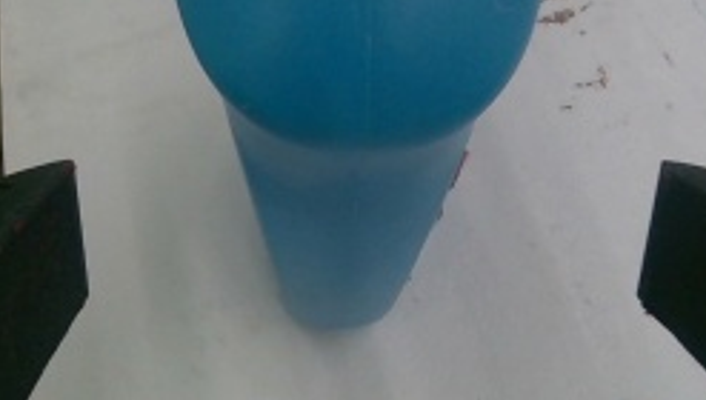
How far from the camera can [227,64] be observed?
2.99 inches

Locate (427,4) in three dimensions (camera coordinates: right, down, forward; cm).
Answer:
(0.8, -2.3, 7.1)

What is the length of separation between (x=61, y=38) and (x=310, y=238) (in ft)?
0.64

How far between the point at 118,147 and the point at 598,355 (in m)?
0.19

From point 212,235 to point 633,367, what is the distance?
15.3 cm

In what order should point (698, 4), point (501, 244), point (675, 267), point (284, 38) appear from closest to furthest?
point (284, 38) → point (675, 267) → point (501, 244) → point (698, 4)

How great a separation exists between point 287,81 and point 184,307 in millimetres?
165

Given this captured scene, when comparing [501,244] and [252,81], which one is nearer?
[252,81]

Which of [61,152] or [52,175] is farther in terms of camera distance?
[61,152]

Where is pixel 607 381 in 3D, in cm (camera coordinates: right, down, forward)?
(8.5, 6.0, 22.1)

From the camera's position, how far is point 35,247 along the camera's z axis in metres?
0.08

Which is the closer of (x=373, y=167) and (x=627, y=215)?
(x=373, y=167)

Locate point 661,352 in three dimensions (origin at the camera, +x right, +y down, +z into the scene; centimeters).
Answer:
(10.5, 5.2, 22.5)

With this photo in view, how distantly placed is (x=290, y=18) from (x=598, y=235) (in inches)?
7.75

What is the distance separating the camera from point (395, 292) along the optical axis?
0.602ft

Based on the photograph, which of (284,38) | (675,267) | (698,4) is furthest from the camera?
(698,4)

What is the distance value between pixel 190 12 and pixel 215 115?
173 mm

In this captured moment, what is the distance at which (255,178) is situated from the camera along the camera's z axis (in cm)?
10.8

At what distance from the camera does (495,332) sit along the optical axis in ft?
0.74

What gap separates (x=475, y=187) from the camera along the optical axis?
243mm

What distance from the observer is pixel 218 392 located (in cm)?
21.2

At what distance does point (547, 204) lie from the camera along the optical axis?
24.2 centimetres

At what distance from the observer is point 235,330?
0.22 metres
